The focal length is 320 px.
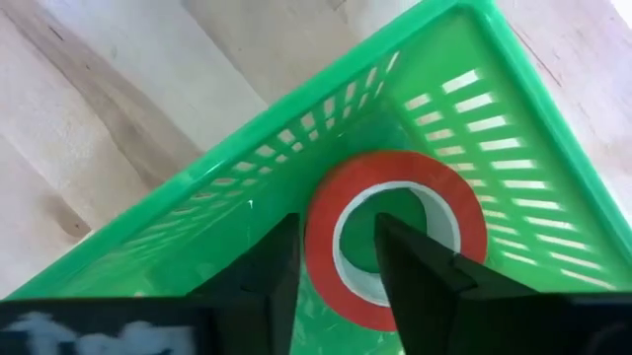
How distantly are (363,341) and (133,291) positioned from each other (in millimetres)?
98

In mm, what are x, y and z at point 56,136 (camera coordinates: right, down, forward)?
(-103, -15, 127)

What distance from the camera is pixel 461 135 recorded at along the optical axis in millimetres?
106

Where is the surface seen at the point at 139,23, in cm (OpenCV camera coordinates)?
(-6.8, -5.9, 12.4)

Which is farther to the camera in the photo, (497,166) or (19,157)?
(19,157)

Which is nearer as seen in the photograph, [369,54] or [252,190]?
[369,54]

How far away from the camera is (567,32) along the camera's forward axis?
127mm

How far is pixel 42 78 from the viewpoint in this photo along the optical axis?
0.125 metres

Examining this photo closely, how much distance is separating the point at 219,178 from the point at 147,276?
7.6 centimetres

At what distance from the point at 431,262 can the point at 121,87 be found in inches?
5.03

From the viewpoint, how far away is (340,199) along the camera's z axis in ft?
0.358

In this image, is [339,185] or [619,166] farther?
[619,166]

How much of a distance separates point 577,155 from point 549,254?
1.78 inches

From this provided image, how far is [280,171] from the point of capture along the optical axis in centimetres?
12.9

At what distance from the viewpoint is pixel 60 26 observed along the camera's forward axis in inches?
4.87

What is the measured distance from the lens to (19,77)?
0.125m

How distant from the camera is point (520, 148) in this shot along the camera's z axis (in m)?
0.085

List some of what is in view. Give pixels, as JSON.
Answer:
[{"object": "red tape ring", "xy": [465, 215]}]
